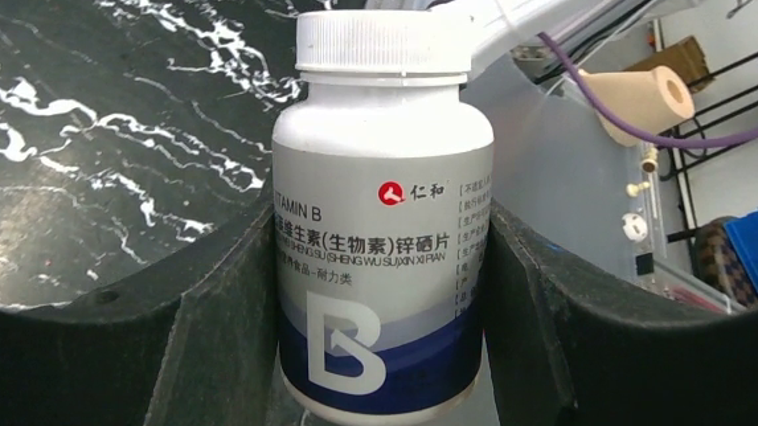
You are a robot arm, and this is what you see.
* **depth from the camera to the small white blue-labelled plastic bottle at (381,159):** 9.7 cm.
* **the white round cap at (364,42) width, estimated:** 1.2 cm.
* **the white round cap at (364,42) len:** 3.6 cm.
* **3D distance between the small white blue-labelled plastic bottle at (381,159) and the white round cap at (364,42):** 2.2 cm.
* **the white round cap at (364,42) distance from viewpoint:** 9.9 cm.
